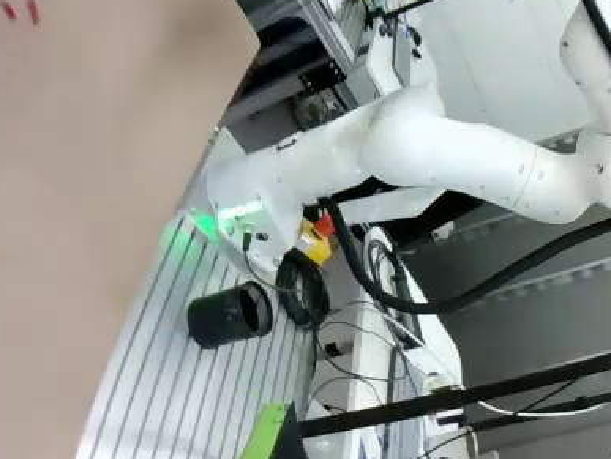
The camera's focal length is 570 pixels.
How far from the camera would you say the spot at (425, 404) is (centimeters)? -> It's roughly 62.7 cm from the lens.
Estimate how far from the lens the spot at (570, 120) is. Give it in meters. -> Looks like 3.665 m.
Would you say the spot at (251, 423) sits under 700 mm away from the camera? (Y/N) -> N.
